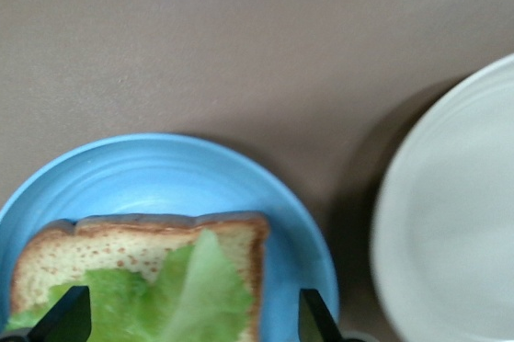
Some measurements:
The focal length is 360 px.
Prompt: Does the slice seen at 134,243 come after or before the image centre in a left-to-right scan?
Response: Before

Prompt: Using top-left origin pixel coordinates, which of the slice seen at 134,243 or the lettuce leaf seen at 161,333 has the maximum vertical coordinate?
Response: The lettuce leaf

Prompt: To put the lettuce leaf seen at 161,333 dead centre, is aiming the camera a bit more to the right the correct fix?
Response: No

